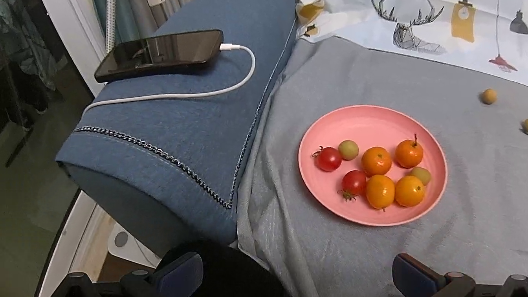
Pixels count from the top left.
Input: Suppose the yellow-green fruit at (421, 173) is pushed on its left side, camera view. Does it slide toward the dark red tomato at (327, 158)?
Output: No
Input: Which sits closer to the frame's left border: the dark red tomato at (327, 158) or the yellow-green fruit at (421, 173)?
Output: The dark red tomato
